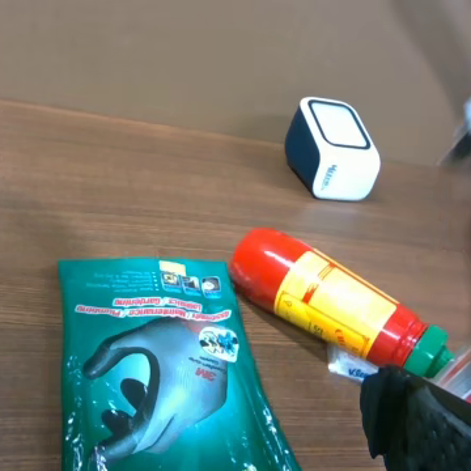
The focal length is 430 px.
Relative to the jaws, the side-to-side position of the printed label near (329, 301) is 11 cm right.
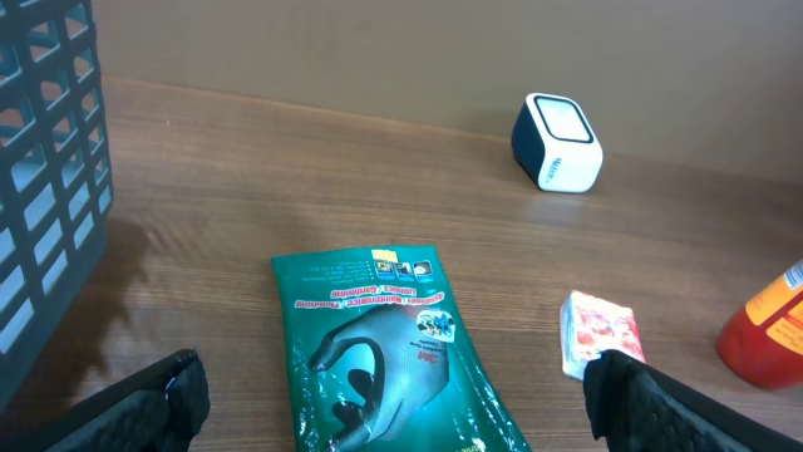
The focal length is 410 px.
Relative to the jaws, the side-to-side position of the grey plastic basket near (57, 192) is 18 cm left.
